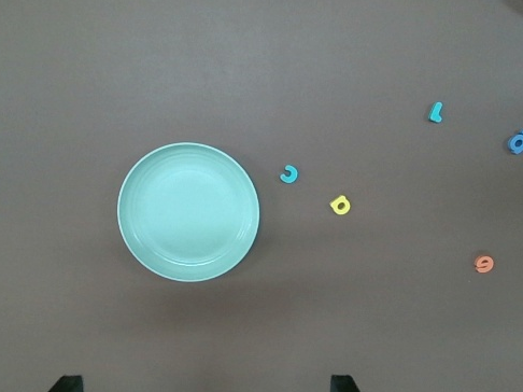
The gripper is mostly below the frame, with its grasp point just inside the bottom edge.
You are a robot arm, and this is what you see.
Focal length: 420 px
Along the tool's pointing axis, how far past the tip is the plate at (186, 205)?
around 0.440 m
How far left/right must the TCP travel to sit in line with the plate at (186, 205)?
left: 0.059 m
